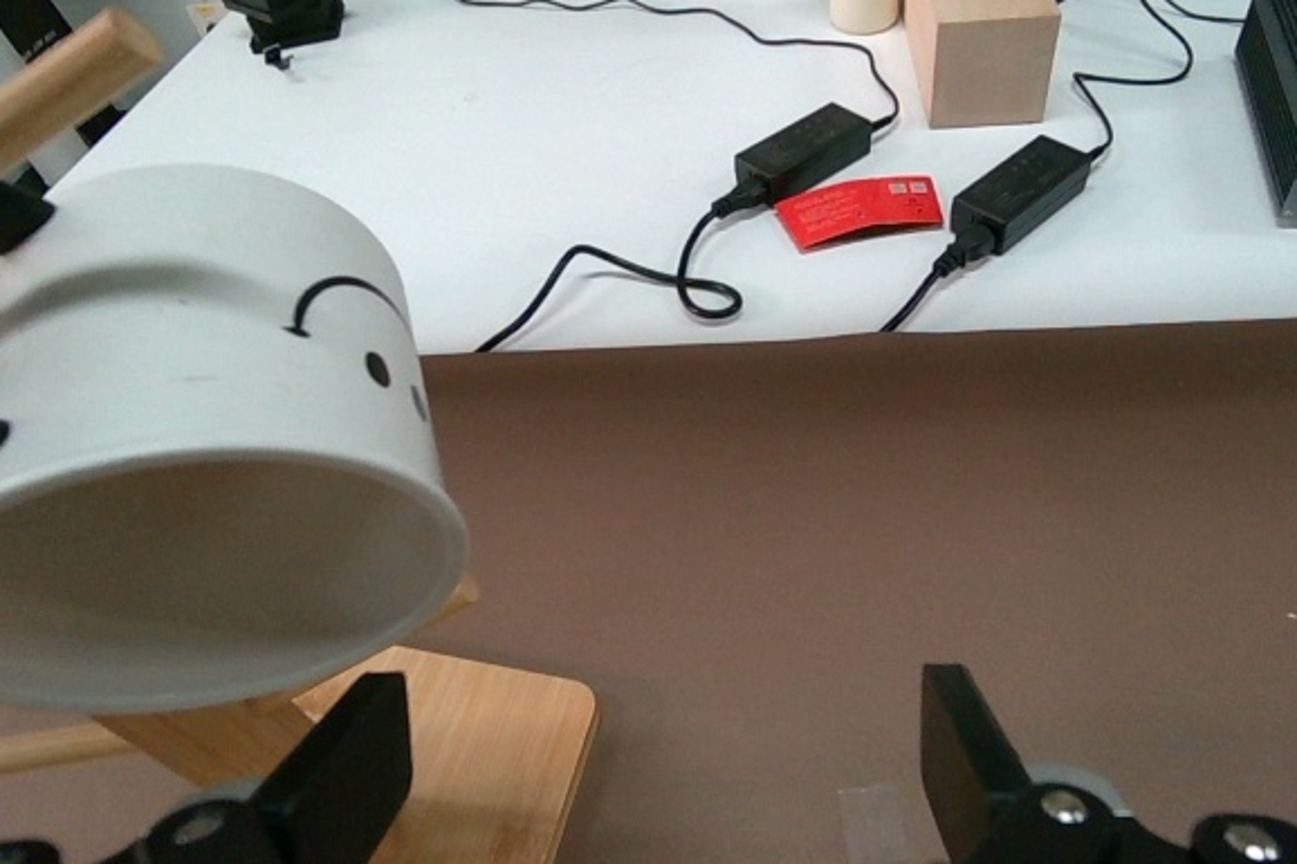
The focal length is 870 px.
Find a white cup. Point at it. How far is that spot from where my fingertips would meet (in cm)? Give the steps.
Where the fingertips would meet: pixel (671, 688), depth ≈ 16.4 cm
White cup: pixel (232, 519), depth ≈ 20.5 cm
Forward = object depth - fingertip depth = 20.5 - 16.4 = 4.1 cm
Right of the fingertips ≈ -10.7 cm
Down from the fingertips ≈ -2.4 cm
Straight-line distance = √(forward² + right² + down²) = √(4.1² + (-10.7)² + (-2.4)²) = 11.7 cm
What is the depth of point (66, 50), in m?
0.14
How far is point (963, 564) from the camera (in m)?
0.43
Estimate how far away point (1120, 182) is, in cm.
64.3
